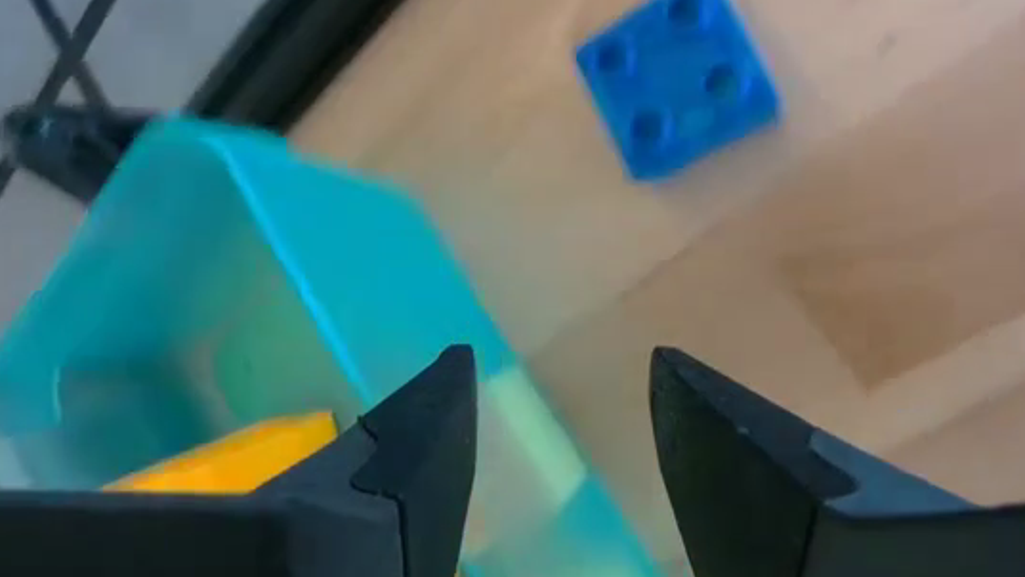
1. I'm about to grab the blue block. How wide is it? [centimetres] No need to be exact.
3
2. How far off is the blue block from whoever took this picture? [centimetres] No need to be exact.
12
